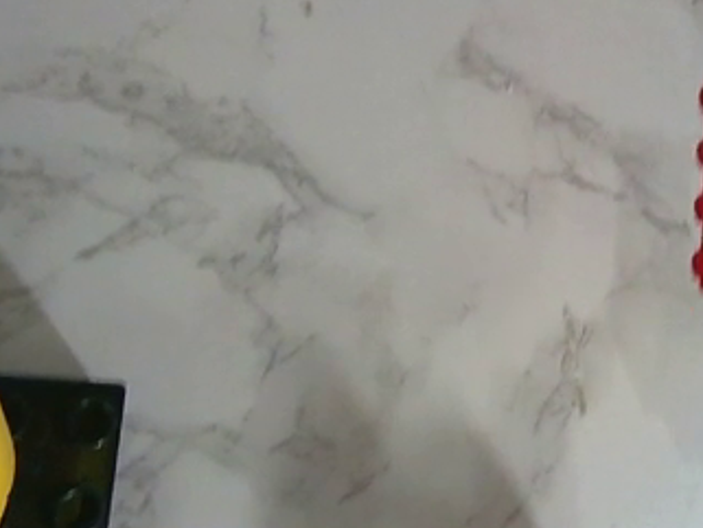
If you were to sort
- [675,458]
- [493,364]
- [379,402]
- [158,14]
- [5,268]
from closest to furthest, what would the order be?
[5,268], [158,14], [379,402], [493,364], [675,458]

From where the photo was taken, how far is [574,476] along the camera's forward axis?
0.271m

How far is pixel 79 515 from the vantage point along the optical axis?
16.9 cm

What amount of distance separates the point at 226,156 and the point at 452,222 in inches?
2.91

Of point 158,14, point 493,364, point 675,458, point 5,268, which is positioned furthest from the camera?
point 675,458

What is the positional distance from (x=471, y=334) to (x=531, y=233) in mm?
42

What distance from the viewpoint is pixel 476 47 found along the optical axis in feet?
0.882

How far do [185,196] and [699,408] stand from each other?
20.7 centimetres

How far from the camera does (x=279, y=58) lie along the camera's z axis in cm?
22.8

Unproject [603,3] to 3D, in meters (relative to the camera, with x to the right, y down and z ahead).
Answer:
(0.095, -0.098, 0.308)

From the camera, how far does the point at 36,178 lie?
191 mm

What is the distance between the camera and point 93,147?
199 millimetres

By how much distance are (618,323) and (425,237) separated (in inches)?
3.41

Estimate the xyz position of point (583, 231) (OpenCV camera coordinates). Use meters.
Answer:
(0.079, -0.011, 0.288)

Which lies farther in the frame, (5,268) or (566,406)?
(566,406)

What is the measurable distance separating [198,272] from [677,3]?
0.239 m

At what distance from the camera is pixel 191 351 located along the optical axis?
20.7cm

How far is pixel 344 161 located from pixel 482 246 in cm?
5.4

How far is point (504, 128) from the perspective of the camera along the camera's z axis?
27.2cm

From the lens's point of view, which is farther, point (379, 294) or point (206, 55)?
point (379, 294)

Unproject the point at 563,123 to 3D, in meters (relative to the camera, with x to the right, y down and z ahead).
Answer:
(0.073, -0.048, 0.288)

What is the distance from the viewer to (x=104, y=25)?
20.3 cm

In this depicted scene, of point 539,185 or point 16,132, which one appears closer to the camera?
point 16,132
